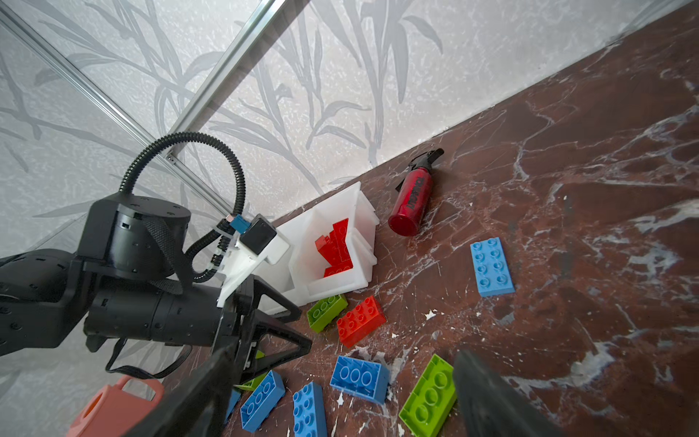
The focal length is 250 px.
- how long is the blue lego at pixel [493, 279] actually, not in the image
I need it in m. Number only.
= 0.063
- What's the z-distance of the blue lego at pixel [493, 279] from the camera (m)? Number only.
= 0.260
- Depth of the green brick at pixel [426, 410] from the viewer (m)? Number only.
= 0.221
